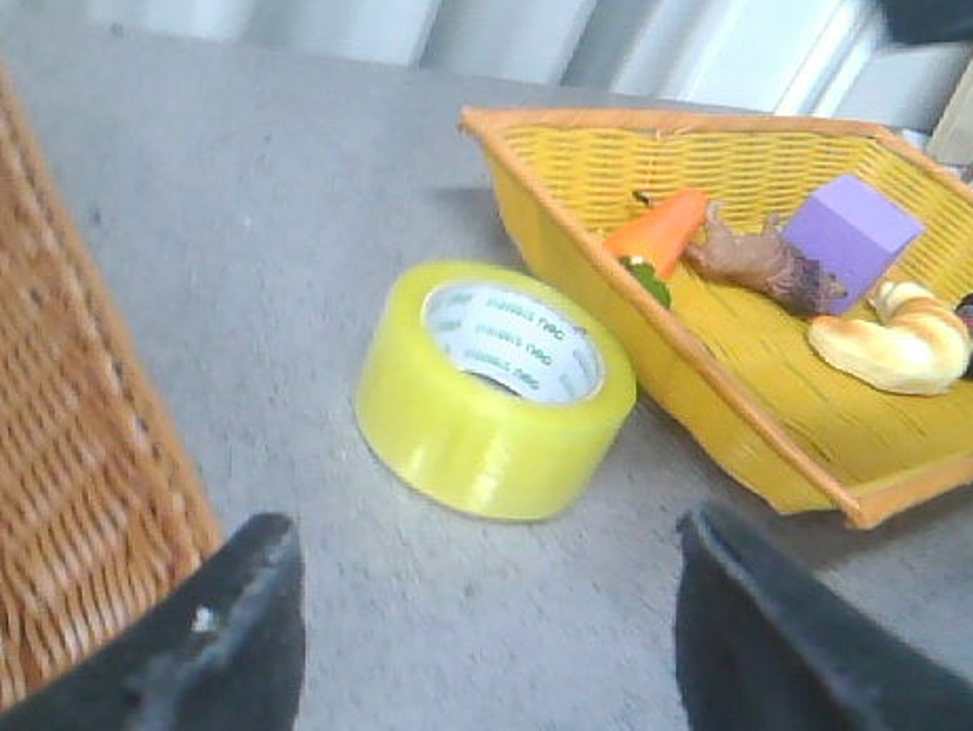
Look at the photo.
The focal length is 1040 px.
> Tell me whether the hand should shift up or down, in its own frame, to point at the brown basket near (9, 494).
down
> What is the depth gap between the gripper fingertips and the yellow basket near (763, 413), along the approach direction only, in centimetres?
28.9 centimetres
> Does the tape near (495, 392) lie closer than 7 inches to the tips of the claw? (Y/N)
N
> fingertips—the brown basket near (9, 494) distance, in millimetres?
234 millimetres
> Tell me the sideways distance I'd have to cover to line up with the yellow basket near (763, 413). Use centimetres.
11.7 centimetres right
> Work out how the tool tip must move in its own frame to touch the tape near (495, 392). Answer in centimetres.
0.6 centimetres right, then 8.3 centimetres down, then 25.6 centimetres forward
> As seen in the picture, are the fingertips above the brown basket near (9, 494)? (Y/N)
N
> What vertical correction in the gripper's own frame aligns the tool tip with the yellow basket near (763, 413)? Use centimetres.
10.8 centimetres down
